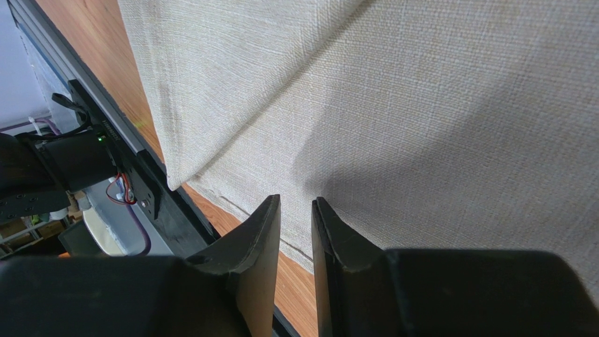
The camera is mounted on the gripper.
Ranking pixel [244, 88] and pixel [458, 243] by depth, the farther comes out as pixel [244, 88].
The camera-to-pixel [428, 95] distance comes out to 9.9 centimetres.
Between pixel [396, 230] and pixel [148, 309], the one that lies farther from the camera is pixel [396, 230].
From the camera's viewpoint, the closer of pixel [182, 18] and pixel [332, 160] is pixel [332, 160].
